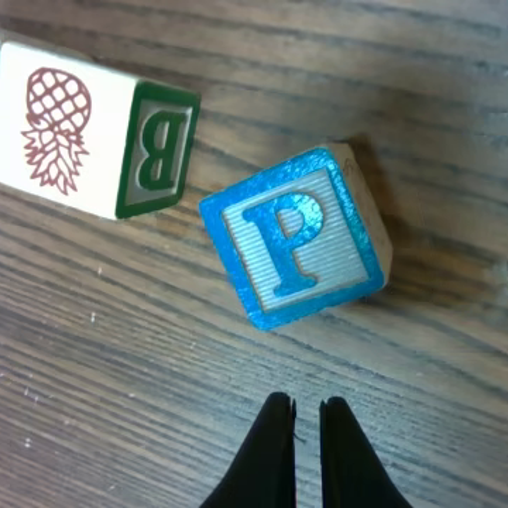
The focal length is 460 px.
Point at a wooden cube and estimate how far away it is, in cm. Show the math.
Pixel: (95, 126)
Opposite edges: (65, 204), (106, 68)
Apparent size = √((106 − 65)² + (204 − 68)²) = 142 px
Actual size ≈ 3.0 cm
Distance from the camera = focal length × actual size / apparent size = 460 × 3.0 / 142 = 9.7 cm
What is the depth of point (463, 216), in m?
0.111
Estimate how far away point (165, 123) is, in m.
0.104
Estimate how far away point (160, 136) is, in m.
0.104
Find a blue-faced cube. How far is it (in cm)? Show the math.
Pixel: (295, 227)
Opposite edges: (269, 168), (330, 305)
Apparent size = √((330 − 269)² + (305 − 168)²) = 150 px
Actual size ≈ 2.9 cm
Distance from the camera = focal length × actual size / apparent size = 460 × 2.9 / 150 = 8.9 cm
